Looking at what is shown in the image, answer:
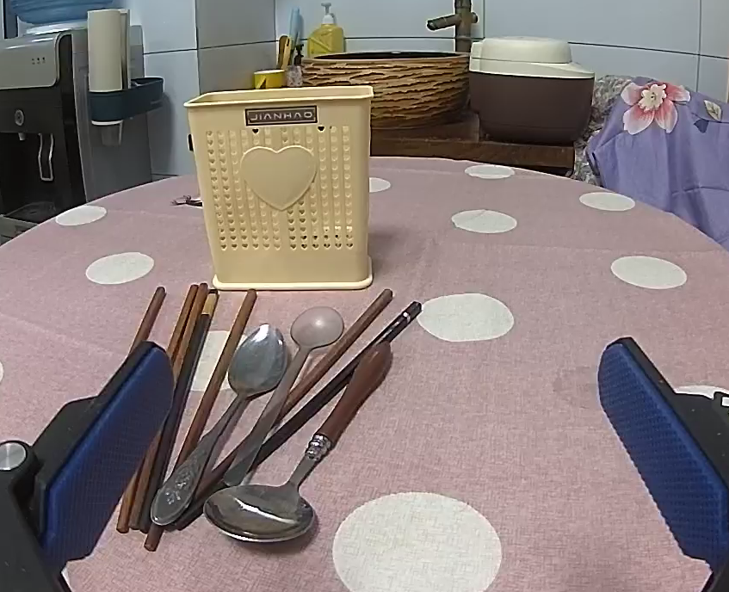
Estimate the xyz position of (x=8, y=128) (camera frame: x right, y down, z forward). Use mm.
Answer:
(-802, -328, 942)

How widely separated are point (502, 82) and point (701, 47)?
734mm

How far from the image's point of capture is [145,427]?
9.9 centimetres

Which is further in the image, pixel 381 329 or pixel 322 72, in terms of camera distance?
pixel 322 72

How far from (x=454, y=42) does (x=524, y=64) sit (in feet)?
1.470

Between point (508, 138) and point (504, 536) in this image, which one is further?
point (508, 138)

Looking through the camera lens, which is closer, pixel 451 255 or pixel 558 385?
pixel 558 385

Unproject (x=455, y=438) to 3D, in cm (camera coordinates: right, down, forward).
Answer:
(4.8, 7.8, 27.5)

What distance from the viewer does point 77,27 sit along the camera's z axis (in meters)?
0.864

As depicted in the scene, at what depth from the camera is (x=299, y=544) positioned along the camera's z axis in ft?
0.712

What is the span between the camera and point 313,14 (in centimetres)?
130.3

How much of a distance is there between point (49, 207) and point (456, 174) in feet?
2.974

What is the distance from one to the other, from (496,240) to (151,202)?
1.422 ft

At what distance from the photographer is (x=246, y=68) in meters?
1.248

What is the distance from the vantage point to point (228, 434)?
0.922ft

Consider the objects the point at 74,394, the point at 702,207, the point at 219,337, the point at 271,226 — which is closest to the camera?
the point at 74,394

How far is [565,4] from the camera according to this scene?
3.681ft

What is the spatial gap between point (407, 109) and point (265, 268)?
2.197 ft

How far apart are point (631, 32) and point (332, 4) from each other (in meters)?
0.813

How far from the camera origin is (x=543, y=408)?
11.44 inches

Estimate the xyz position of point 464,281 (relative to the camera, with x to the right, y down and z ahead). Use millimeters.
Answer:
(83, -11, 437)

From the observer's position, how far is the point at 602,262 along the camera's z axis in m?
0.453

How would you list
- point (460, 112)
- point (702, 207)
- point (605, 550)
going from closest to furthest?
1. point (605, 550)
2. point (702, 207)
3. point (460, 112)
